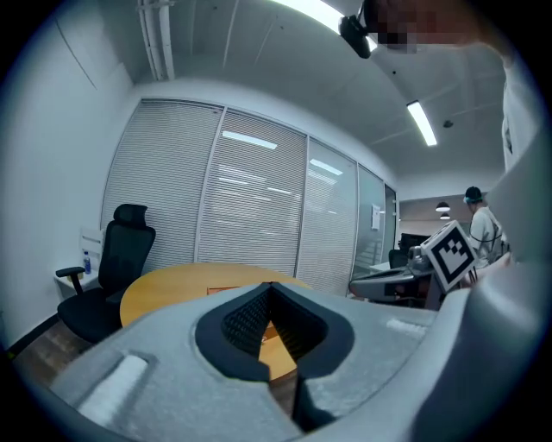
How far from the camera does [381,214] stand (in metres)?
2.304

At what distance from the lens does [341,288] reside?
179.3cm

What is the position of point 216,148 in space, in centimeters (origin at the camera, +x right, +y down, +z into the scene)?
(-58.3, -71.8, 115.1)

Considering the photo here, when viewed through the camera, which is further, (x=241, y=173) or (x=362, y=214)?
(x=362, y=214)

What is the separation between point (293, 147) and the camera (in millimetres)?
1497

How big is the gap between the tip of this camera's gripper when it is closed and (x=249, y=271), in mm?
951

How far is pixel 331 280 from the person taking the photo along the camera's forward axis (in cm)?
169.9

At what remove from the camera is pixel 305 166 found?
1551 mm

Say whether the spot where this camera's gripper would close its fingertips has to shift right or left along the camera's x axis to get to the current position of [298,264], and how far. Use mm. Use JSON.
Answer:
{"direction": "right", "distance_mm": 272}

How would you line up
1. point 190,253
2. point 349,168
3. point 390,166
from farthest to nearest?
point 390,166 > point 349,168 > point 190,253

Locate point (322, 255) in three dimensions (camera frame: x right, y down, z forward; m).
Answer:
(0.620, 0.481, 1.625)

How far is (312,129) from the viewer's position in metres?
1.639

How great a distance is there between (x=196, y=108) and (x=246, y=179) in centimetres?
102.8

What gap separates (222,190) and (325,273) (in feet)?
5.388

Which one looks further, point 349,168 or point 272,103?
point 349,168

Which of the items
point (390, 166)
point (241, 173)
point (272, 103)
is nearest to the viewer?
point (241, 173)

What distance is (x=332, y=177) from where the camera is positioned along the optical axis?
1.734 meters

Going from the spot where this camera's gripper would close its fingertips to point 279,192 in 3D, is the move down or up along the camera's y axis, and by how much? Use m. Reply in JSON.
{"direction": "up", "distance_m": 0.345}

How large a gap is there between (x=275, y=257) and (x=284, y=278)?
1.576 feet

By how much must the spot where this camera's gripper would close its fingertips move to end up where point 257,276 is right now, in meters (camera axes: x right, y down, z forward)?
(-0.132, 0.352, 0.764)

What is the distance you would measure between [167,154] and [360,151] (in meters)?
2.983

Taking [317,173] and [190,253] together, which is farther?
[317,173]

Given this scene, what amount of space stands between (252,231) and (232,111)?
1.381m

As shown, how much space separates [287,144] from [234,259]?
56.80 inches

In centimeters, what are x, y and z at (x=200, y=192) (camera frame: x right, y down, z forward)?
(-69.1, -25.5, 110.2)

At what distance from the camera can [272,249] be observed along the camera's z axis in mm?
1369

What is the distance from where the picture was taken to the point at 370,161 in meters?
2.233
